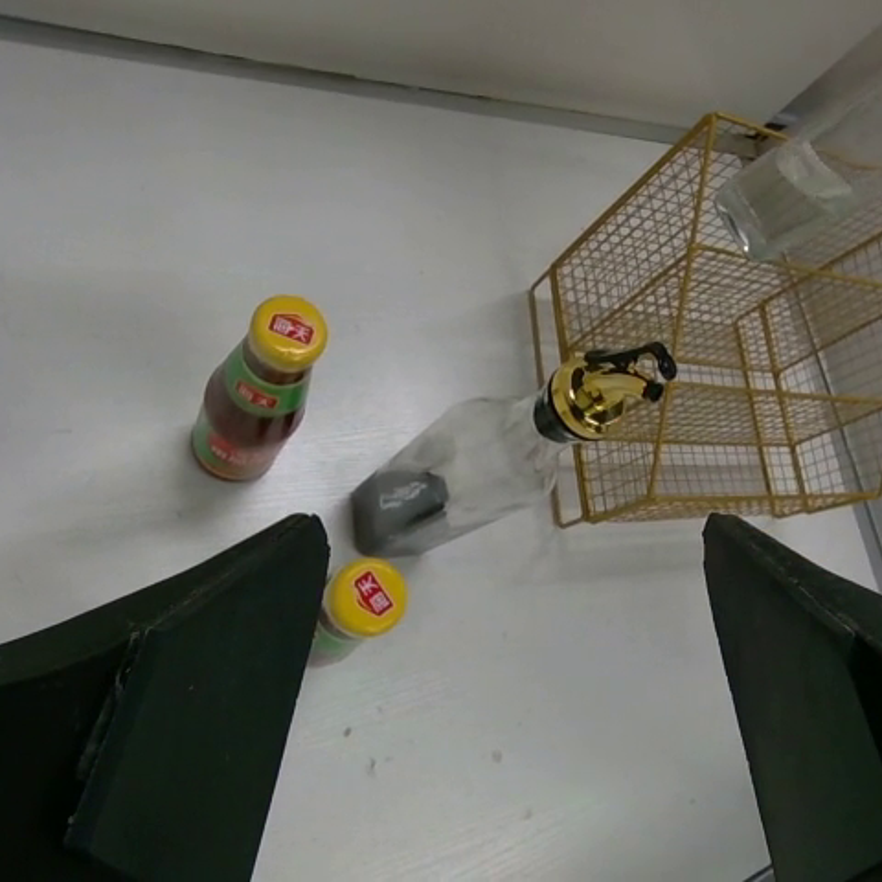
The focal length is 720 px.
**Is the jar lid at (289, 331) left or right of the gripper, and by how much in millimetres? Tell me briefly.**
Probably 105mm to the left.

**Is the sauce bottle at (256, 394) left or right of the gripper, and by how much in millimetres? Tell me briefly.**
Probably 132mm to the left.

**Advance the TCP 65mm along its approach direction: would it remain short of the jar lid at (289, 331)? Reply YES or NO.**
YES.

**Is the gripper going to be short of the sauce bottle at (256, 394) even after moving 300mm in the direction it points? Reply YES or NO.**
NO.

